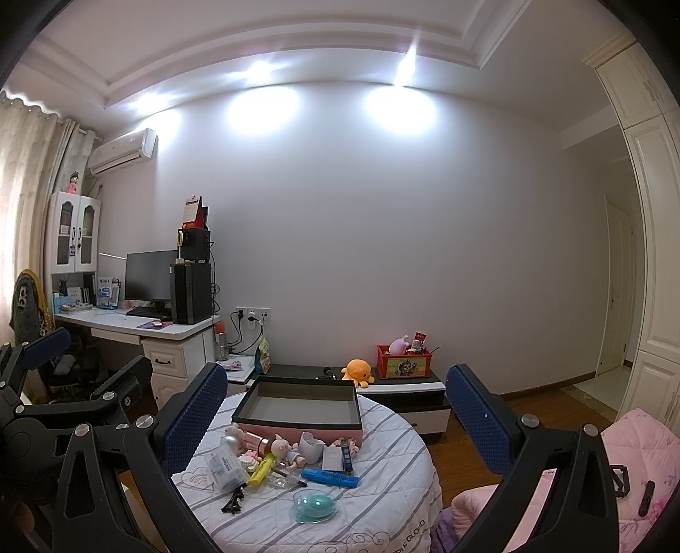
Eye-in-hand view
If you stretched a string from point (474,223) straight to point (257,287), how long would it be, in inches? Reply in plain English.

The actual distance between point (474,223) and point (257,287) is close to 63.6 in.

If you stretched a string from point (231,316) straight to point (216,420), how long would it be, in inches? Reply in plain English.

The actual distance between point (231,316) and point (216,420) is close to 49.6 in.

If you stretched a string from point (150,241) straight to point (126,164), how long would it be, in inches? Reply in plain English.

The actual distance between point (150,241) and point (126,164) is close to 34.2 in.

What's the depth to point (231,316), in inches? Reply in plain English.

From where the picture was taken, point (231,316) is about 67.6 in away.

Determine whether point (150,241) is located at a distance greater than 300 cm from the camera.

no

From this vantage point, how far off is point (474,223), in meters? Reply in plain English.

Along the camera's viewing axis, point (474,223) is 1.688 m out.

